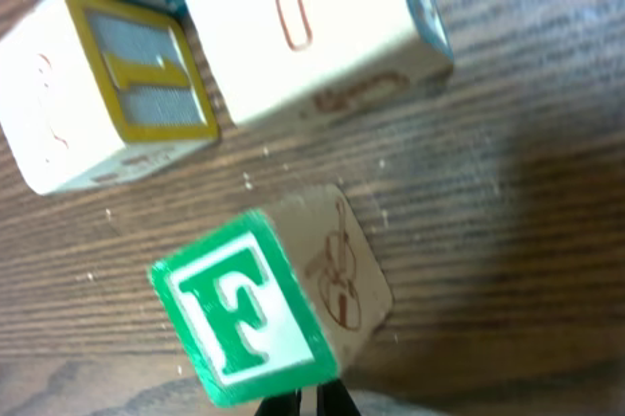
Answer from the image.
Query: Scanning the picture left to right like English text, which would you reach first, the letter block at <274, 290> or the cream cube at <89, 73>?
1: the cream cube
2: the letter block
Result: 1
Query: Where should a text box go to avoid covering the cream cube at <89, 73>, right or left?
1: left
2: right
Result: 2
